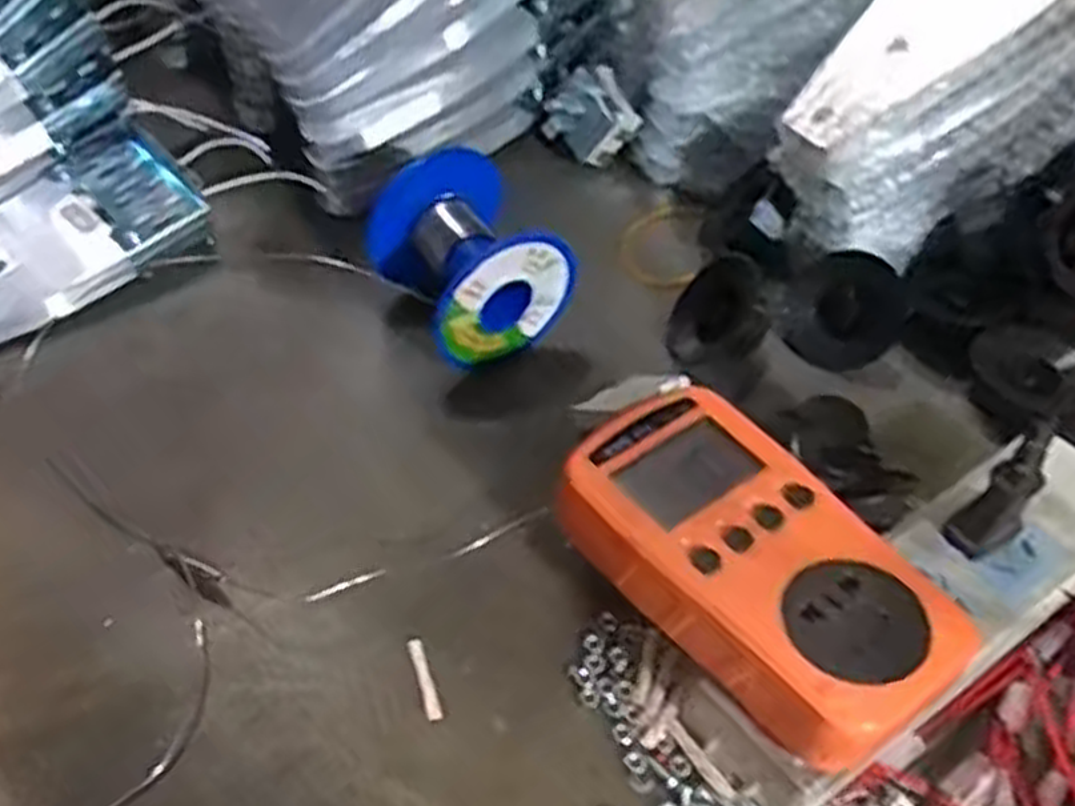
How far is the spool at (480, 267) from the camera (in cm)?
43.1
